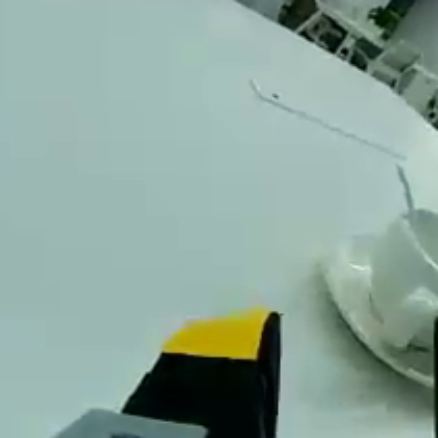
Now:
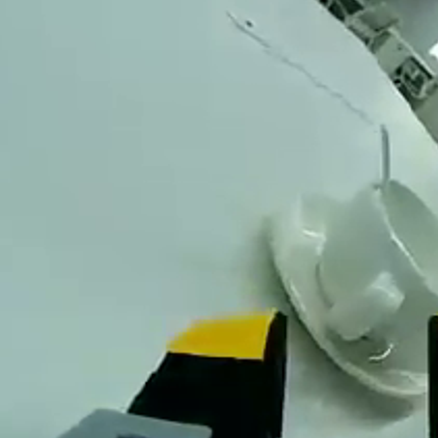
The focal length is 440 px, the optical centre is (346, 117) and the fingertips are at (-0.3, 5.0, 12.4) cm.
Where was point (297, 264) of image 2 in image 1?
[351, 294]
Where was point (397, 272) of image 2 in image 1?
[433, 285]
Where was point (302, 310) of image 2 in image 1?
[359, 331]
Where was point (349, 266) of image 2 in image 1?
[392, 287]
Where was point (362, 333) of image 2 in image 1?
[407, 340]
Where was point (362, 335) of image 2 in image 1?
[408, 342]
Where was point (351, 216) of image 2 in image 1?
[387, 246]
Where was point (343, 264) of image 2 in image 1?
[387, 286]
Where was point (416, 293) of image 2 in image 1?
out of view
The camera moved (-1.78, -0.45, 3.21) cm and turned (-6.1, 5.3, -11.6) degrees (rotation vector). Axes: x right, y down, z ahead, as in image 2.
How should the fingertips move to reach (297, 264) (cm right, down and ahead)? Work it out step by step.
Same point in image 1: (351, 294)
Lens distortion: too large to triangulate
Depth ≈ 21.9 cm
Right of the camera ≈ -2.5 cm
Down from the camera ≈ 7.6 cm
From the fingertips = (right, down, depth) - fingertips = (-2.5, 7.6, 21.9) - (-0.3, 5.0, 12.4) = (-2.2, 2.6, 9.5) cm
Between the fingers? no
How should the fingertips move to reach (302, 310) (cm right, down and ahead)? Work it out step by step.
Same point in image 1: (359, 331)
Lens distortion: too large to triangulate
Depth ≈ 19.2 cm
Right of the camera ≈ -2.1 cm
Down from the camera ≈ 9.1 cm
From the fingertips = (right, down, depth) - fingertips = (-2.1, 9.1, 19.2) - (-0.3, 5.0, 12.4) = (-1.8, 4.1, 6.8) cm
Between the fingers? no
